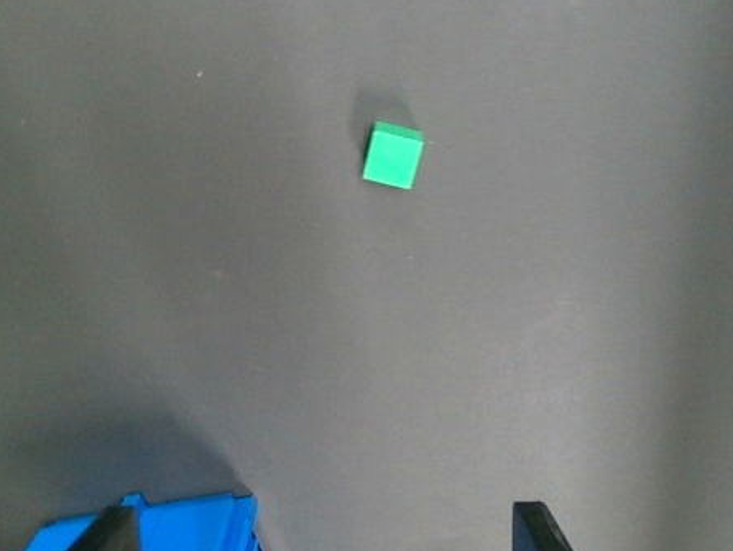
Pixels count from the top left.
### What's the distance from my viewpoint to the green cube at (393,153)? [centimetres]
46.8 centimetres

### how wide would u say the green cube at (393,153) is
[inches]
1.5 inches

